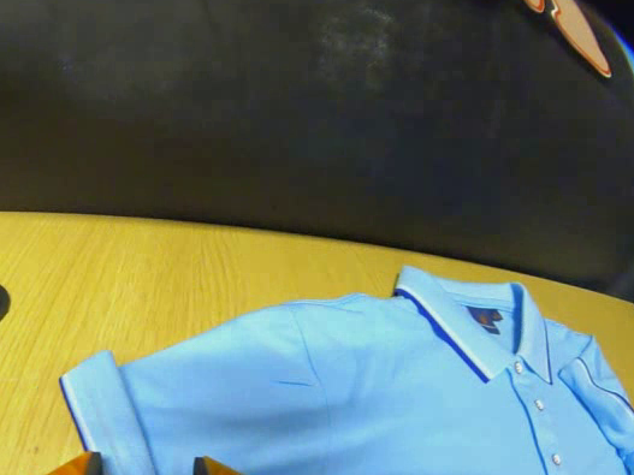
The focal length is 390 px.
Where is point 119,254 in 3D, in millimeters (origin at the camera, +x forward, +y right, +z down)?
(242, -136, 11)

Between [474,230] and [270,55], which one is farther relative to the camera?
[474,230]

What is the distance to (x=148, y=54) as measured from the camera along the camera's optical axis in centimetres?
21.1

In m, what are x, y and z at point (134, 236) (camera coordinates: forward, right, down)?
(0.265, -0.135, -0.004)

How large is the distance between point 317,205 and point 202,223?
9.3 cm

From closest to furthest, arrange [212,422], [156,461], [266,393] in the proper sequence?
1. [156,461]
2. [212,422]
3. [266,393]

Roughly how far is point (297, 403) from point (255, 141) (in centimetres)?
19.4

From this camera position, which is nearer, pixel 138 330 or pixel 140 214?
pixel 138 330

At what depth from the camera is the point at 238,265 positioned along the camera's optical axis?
27.0 centimetres

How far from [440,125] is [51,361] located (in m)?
0.331

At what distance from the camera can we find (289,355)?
193 millimetres

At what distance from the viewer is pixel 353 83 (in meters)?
0.260

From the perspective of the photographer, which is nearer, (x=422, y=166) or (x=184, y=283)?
(x=184, y=283)

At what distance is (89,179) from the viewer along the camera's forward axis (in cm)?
24.9

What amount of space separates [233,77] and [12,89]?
151mm

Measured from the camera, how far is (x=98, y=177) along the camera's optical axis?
0.817 ft

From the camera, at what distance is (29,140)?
8.41 inches

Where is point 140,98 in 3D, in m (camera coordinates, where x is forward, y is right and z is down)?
(0.225, -0.105, -0.111)

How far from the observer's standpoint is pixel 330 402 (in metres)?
0.178

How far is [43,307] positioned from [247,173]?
0.176 m

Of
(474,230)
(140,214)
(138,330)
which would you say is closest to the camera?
(138,330)

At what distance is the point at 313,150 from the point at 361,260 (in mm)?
107

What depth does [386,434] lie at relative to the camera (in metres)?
0.169
